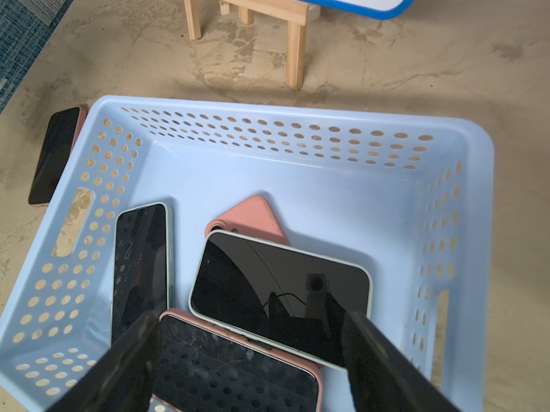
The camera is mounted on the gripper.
the salmon-pink phone seen at (x=219, y=371) in-plane fingertip correction (cm) ... left by 3; down by 14
the salmon-pink phone seen at (x=219, y=371) ahead of fingertips along the tool axis (cm) ... 7
